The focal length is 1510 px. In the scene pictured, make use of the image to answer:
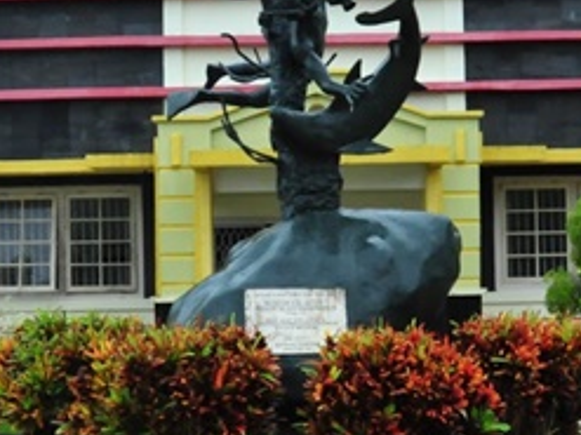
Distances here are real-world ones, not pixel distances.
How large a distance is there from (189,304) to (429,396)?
3.04 metres

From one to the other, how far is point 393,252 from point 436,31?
11954mm

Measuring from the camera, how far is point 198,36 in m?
23.4

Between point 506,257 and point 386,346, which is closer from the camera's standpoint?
point 386,346

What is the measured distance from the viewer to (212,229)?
22389 mm

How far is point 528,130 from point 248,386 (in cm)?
1426

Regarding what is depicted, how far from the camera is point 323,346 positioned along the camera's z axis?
1032 cm

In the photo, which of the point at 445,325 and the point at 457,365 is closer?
the point at 457,365

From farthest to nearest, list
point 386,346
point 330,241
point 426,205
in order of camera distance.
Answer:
point 426,205 > point 330,241 > point 386,346

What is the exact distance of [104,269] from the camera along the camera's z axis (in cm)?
2362

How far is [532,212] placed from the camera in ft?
77.3

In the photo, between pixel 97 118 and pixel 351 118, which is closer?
pixel 351 118

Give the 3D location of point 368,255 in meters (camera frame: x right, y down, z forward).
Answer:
(0.61, 0.29, 11.90)

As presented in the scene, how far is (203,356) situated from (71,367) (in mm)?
1695

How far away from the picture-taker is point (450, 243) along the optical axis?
489 inches

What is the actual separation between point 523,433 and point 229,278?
270cm

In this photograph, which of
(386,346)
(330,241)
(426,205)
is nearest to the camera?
(386,346)

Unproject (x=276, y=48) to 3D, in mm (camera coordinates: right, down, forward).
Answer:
(-118, -1414, 12536)

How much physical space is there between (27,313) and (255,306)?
38.2 feet

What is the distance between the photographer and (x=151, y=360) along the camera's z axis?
32.2ft

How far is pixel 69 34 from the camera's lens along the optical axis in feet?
77.5

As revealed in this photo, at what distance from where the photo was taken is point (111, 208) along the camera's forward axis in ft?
78.1

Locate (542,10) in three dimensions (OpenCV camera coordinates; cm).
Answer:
(395, -325, 2348)
